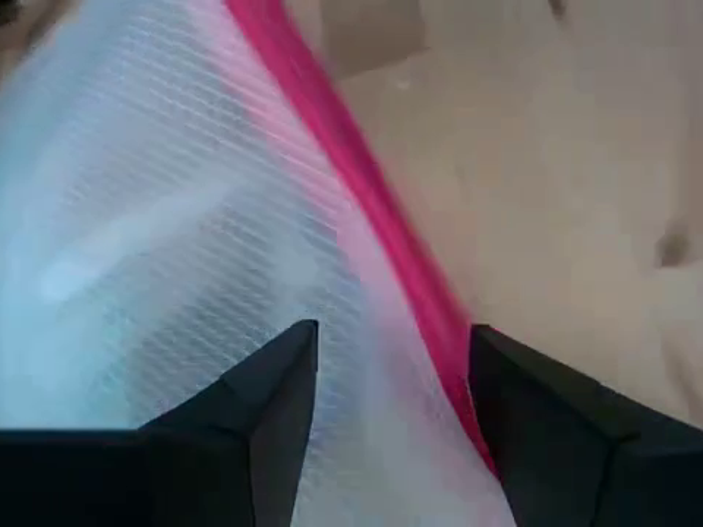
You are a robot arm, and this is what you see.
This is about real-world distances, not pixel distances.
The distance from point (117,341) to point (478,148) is 14.3 centimeters.
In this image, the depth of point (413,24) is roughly 19.5 centimeters.
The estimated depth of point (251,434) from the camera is 6.1 centimeters.
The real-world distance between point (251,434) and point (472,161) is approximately 13.1 centimeters.
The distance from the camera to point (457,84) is 17.8 centimeters.
